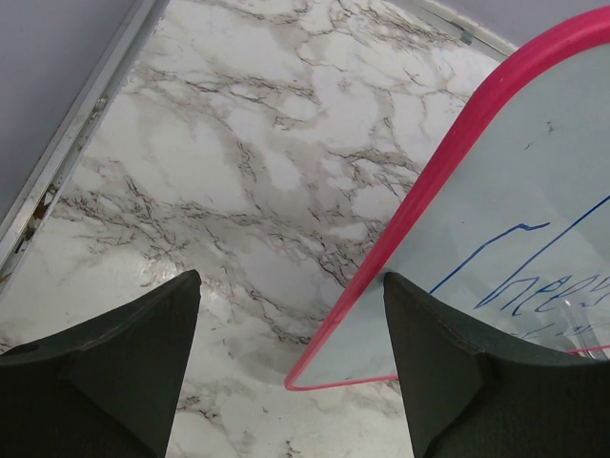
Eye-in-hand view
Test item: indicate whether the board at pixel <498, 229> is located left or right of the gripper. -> right
